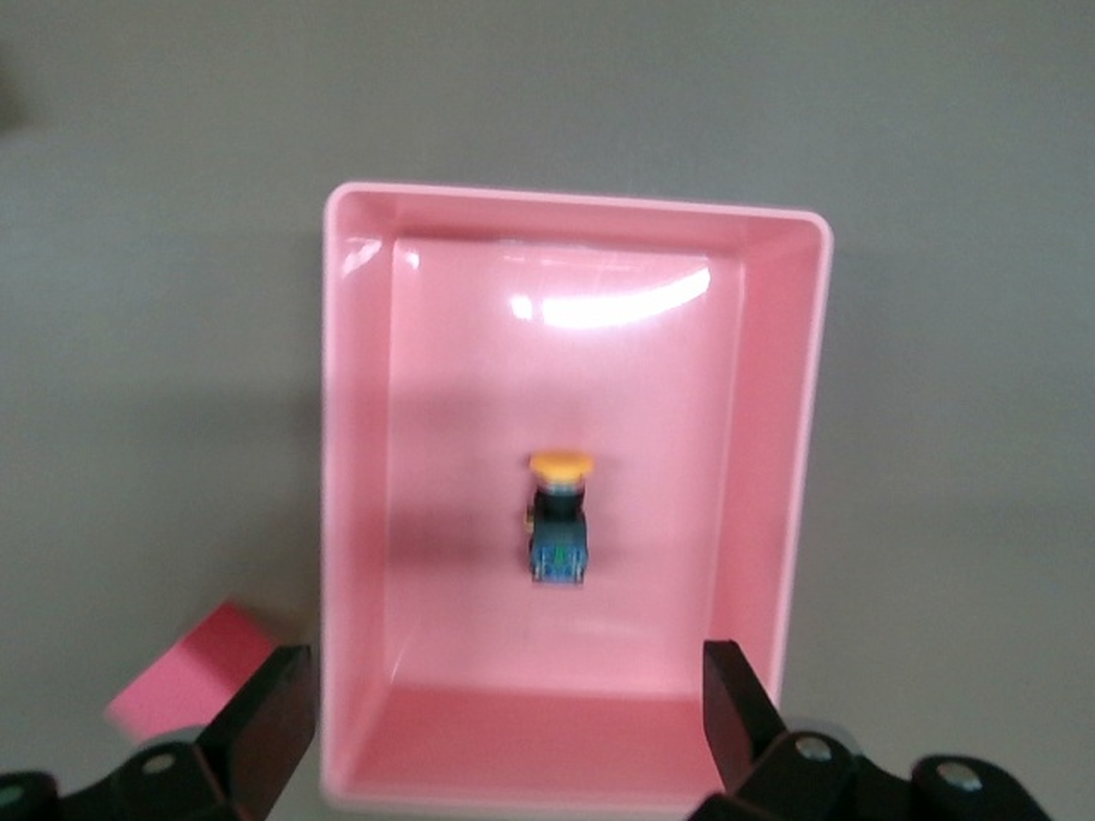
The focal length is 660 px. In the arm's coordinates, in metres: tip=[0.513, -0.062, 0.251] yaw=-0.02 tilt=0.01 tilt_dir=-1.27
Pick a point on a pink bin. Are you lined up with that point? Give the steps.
Pink bin: at (503, 325)
Where the gripper would land: (528, 456)
Offset right in the picture ~ -0.014 m
Offset up in the picture ~ 0.082 m
Picture right, in the arm's axes = (cos(yaw), sin(yaw)) = (cos(-0.02), sin(-0.02)) = (1.000, -0.020)
Picture up, in the arm's axes = (-sin(yaw), cos(yaw)) = (0.020, 1.000)
Move = offset right * picture right + offset up * picture up = -0.014 * (1.000, -0.020) + 0.082 * (0.020, 1.000) = (-0.012, 0.082) m
New position = tip + move = (0.513, -0.062) + (-0.012, 0.082) = (0.501, 0.020) m
Length of the move = sqrt((-0.012)**2 + 0.082**2) = 0.083 m
Lined up (within 0.02 m)? 0.083 >= 0.02, so no
